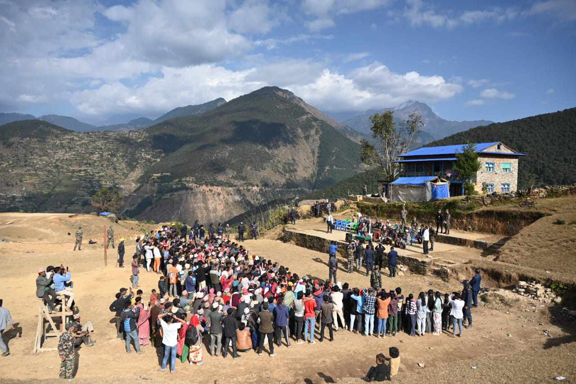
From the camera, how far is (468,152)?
31.7 meters

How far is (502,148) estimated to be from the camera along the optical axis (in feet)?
115

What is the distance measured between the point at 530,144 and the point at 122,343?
65.1 m

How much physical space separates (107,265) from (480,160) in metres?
31.4

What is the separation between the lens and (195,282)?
13734mm

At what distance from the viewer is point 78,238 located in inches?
938

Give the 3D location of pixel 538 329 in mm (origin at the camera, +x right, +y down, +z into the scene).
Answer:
(8198, 4493, 11594)

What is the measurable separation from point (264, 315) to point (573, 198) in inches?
848

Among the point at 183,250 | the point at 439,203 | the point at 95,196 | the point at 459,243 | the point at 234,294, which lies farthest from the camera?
the point at 95,196

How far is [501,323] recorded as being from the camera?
1208cm

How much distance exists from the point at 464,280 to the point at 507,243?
27.0ft

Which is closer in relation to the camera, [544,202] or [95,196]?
[544,202]

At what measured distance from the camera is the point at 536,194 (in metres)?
23.3

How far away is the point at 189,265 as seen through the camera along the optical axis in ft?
46.8

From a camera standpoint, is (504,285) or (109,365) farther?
(504,285)

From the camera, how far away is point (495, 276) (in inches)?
614

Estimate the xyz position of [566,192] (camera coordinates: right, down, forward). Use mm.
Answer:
(17859, 0, 22688)

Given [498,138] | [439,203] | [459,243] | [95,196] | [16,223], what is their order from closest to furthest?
[459,243] → [439,203] → [16,223] → [95,196] → [498,138]

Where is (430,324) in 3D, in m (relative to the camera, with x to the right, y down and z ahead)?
(4.62, 4.28, 11.45)

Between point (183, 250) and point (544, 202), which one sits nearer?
point (183, 250)

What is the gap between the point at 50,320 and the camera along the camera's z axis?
10250 mm

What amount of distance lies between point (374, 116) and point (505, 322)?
33507 mm

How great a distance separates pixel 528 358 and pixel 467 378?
2.22 meters
